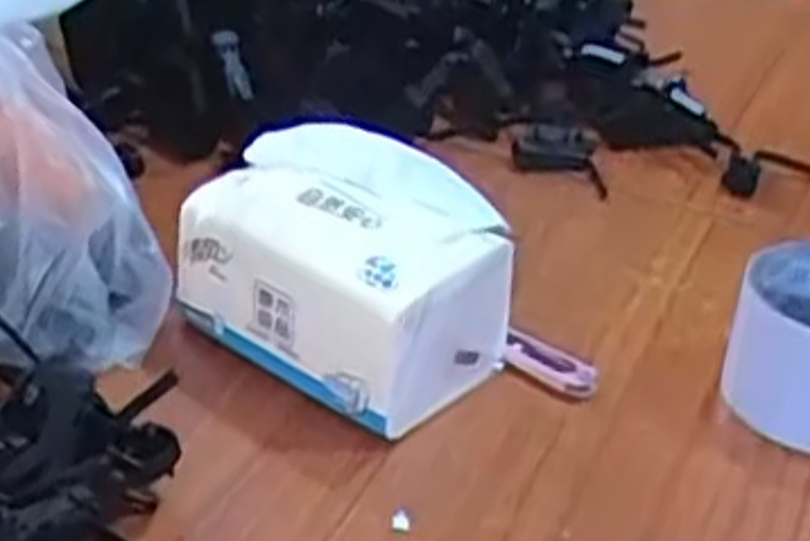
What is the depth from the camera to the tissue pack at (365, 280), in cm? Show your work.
Edge pixels: (201, 184), (502, 366)
Physical span parallel to the image plane ≈ 16.3 cm
Span in pixels = sqrt((502 - 201)^2 + (366 - 184)^2) = 352 px
Focal length ≈ 1280 px
Depth = focal length * physical span / span in pixels = 1280 * 16.3 / 352 = 59.3 cm
